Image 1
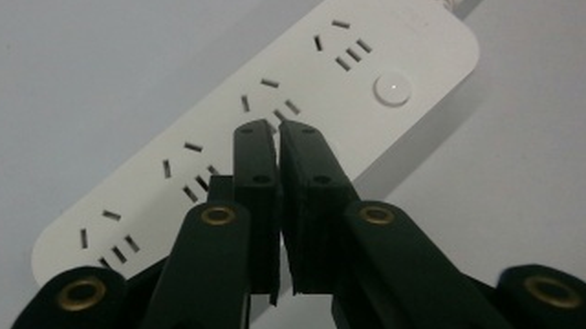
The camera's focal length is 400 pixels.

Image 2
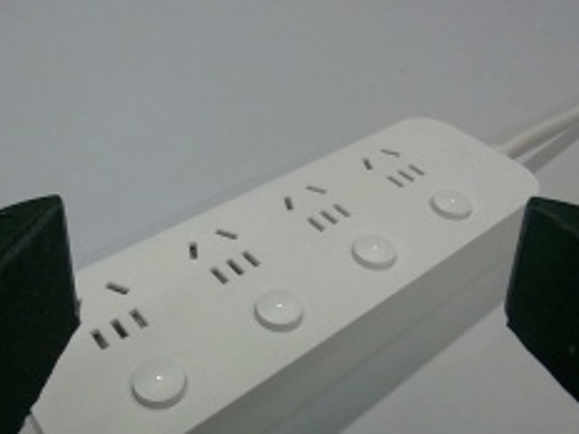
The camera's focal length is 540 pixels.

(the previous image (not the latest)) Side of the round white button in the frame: right.
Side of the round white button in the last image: left.
